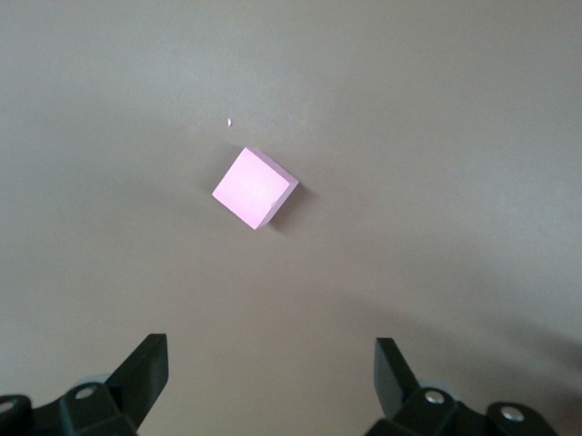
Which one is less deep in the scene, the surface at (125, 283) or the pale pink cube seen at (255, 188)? The pale pink cube seen at (255, 188).
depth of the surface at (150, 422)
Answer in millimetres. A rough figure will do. Roughly 497 mm.
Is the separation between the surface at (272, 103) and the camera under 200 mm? No.
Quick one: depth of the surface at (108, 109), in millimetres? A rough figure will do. Roughly 436 mm.
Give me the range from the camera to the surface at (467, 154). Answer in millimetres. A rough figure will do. Roughly 386 mm.
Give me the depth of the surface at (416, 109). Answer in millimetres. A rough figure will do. Roughly 387 mm.
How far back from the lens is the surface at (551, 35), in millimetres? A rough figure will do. Roughly 359 mm.
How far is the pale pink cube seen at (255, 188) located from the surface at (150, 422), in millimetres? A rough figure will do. Roughly 384 mm.
